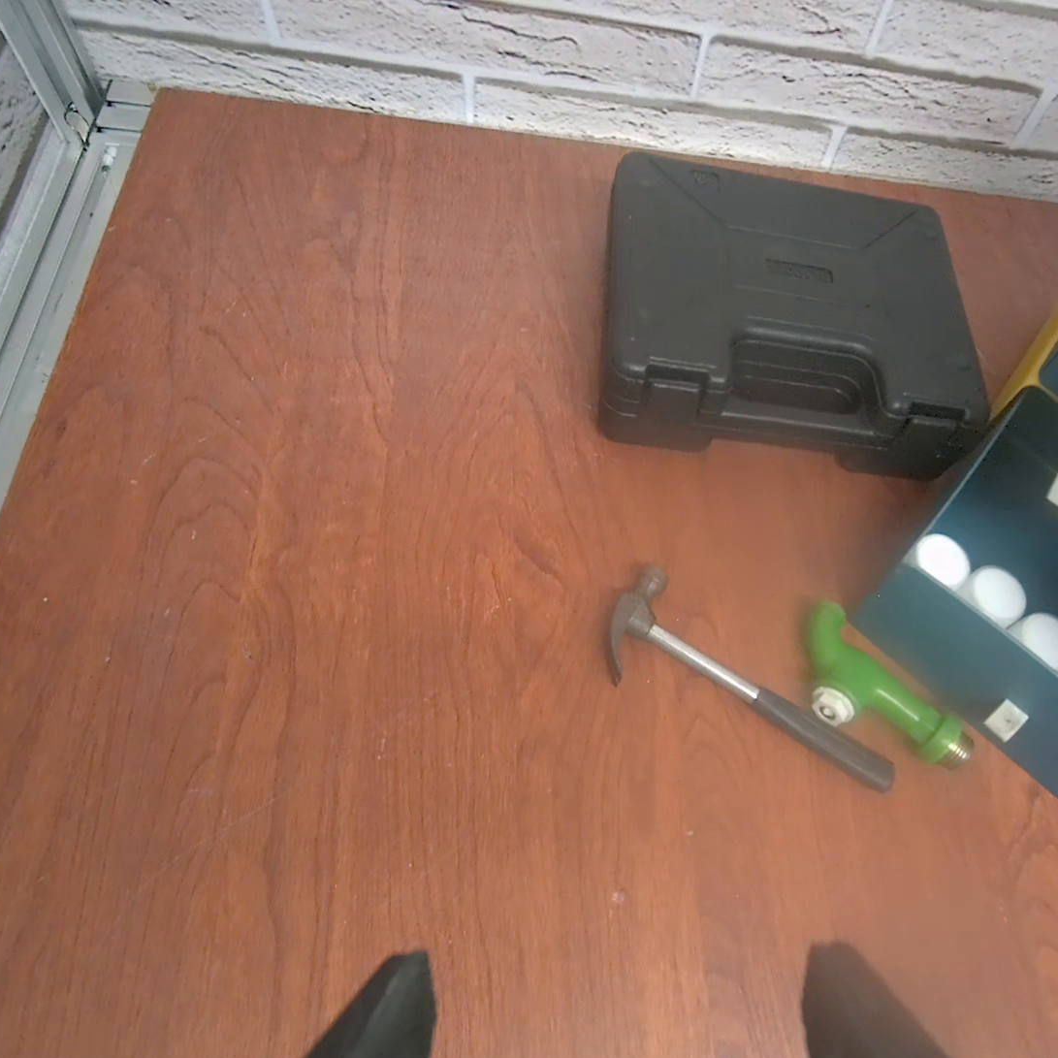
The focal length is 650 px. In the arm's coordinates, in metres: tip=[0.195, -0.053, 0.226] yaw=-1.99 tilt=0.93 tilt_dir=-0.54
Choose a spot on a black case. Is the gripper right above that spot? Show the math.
Black case: pixel (785, 304)
Where the gripper would land: (550, 949)
Offset right in the image ≈ 0.122 m
Offset up in the image ≈ 0.323 m
Image right, in the arm's axes = (cos(yaw), sin(yaw)) = (cos(-1.99), sin(-1.99)) = (-0.407, -0.913)
Image up, in the arm's axes = (-sin(yaw), cos(yaw)) = (0.913, -0.407)
Move = offset right * image right + offset up * image up = 0.122 * (-0.407, -0.913) + 0.323 * (0.913, -0.407) = (0.245, -0.243) m
Goal = tip + move = (0.195, -0.053) + (0.245, -0.243) = (0.440, -0.296) m
Distance to move = sqrt(0.245^2 + (-0.243)^2) = 0.345 m
Lined up (within 0.02 m)? 0.345 >= 0.02, so no
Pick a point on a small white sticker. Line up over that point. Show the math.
Small white sticker: pixel (1010, 717)
Where the gripper would land: (550, 949)
Offset right in the image ≈ 0.233 m
Offset up in the image ≈ 0.099 m
Image right, in the arm's axes = (cos(yaw), sin(yaw)) = (cos(-1.99), sin(-1.99)) = (-0.407, -0.913)
Image up, in the arm's axes = (-sin(yaw), cos(yaw)) = (0.913, -0.407)
Move = offset right * image right + offset up * image up = 0.233 * (-0.407, -0.913) + 0.099 * (0.913, -0.407) = (-0.004, -0.253) m
Goal = tip + move = (0.195, -0.053) + (-0.004, -0.253) = (0.191, -0.306) m
Distance to move = sqrt((-0.004)^2 + (-0.253)^2) = 0.253 m
Already lined up (within 0.02 m)? 0.253 >= 0.02, so no
